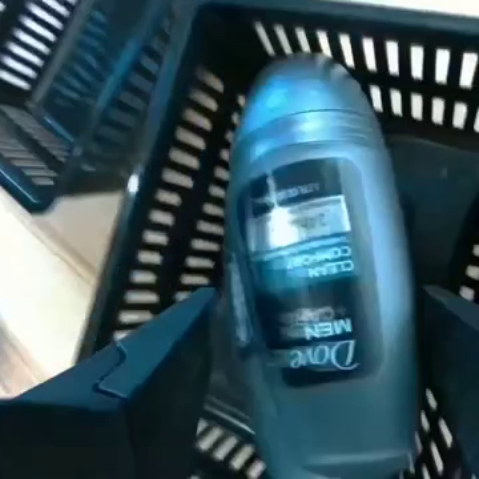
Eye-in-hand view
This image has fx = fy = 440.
### What's the planar correction from the current tool axis to the plastic slatted basket @ [8, 65]?
142 millimeters left; 61 millimeters up

### Tell me how much farther the gripper must advance to line up with the plastic slatted basket @ [8, 65].
124 millimeters

